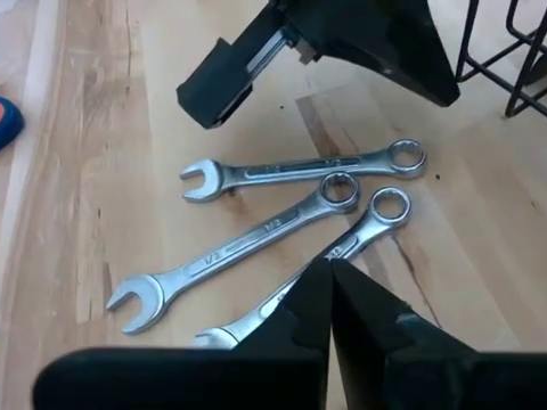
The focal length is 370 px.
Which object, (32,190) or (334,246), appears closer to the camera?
(334,246)

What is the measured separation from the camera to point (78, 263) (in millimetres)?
188

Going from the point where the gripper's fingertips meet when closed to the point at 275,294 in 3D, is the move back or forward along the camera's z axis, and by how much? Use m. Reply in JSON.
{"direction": "forward", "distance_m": 0.055}

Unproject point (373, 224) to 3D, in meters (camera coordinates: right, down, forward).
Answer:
(0.047, 0.009, 0.171)

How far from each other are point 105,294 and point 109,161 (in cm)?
8.3

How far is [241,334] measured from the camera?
156 millimetres

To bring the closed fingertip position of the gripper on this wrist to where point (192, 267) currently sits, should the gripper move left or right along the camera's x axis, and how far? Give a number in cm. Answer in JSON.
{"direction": "left", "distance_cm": 5.5}

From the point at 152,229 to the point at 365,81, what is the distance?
0.151m

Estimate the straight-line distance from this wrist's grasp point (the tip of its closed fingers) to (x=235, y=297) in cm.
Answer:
7.0

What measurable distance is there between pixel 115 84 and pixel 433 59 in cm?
20.5

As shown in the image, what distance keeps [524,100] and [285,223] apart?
0.486ft

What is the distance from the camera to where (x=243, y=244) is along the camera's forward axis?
0.579 ft

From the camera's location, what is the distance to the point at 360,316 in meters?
0.071

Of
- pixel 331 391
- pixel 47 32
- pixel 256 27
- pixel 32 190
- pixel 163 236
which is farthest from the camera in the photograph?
pixel 47 32

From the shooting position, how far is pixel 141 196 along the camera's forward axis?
20.4 centimetres

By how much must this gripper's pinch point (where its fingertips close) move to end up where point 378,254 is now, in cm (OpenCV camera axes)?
(3.1, 0.3, 5.6)

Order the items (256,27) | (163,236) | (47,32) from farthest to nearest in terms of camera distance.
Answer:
(47,32) > (163,236) > (256,27)

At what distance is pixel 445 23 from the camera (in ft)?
0.787

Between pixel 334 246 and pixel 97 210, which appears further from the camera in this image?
pixel 97 210

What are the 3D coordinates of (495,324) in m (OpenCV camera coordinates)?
(0.088, 0.047, 0.140)

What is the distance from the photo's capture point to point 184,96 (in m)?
0.163

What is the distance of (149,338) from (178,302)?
19 millimetres

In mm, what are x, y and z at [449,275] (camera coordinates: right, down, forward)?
(76, 30, 154)

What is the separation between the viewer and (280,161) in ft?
0.660

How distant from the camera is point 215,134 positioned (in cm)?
21.9

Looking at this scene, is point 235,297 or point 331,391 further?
point 235,297

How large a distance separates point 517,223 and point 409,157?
59 mm
